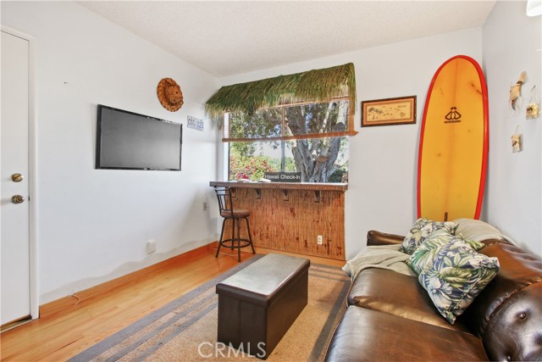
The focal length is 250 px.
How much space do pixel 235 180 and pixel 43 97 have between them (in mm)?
2480

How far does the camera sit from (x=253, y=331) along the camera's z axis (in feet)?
5.32

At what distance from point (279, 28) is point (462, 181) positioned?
2479 millimetres

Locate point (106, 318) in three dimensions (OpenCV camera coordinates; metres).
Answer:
(-1.32, 1.10, 2.04)

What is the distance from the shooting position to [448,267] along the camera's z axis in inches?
53.3

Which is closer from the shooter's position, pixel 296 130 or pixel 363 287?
pixel 363 287

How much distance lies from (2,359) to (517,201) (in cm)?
356

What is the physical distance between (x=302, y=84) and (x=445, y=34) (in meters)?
1.63

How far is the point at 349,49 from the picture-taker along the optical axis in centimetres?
317

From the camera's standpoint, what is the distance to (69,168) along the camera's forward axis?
7.42 feet

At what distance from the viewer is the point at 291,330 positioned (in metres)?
1.88

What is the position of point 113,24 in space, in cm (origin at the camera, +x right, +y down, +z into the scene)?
(-161, -160, 259)

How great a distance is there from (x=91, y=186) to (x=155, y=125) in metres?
1.02

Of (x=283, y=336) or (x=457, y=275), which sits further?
(x=283, y=336)

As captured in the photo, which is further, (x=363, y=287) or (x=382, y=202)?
(x=382, y=202)

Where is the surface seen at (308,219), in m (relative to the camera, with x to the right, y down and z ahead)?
(0.52, 0.53, 3.48)

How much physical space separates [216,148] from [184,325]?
8.99 feet

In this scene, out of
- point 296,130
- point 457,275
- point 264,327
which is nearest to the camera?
point 457,275

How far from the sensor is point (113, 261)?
262 centimetres

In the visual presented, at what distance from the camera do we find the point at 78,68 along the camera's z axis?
2316 mm

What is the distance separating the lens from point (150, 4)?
232 centimetres

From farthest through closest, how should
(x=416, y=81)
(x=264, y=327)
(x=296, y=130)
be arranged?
1. (x=296, y=130)
2. (x=416, y=81)
3. (x=264, y=327)

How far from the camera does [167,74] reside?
3238mm
